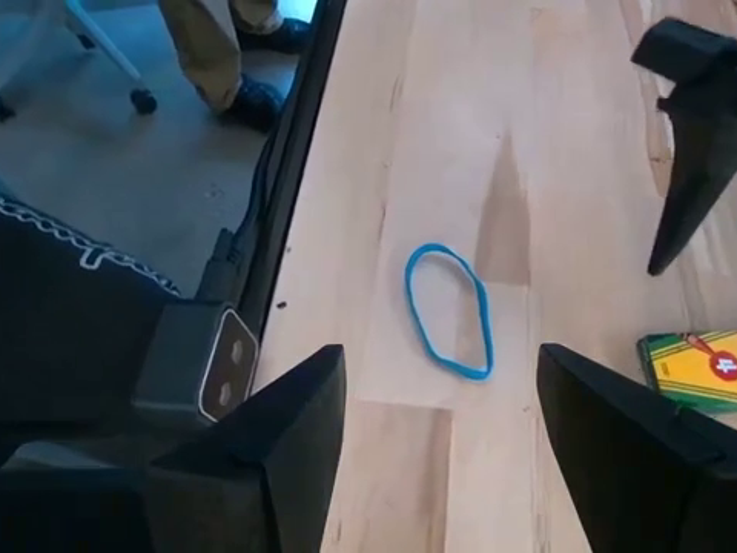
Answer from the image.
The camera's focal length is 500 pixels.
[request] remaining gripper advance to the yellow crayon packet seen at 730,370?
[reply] roughly 10.8cm
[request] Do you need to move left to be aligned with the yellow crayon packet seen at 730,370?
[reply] no
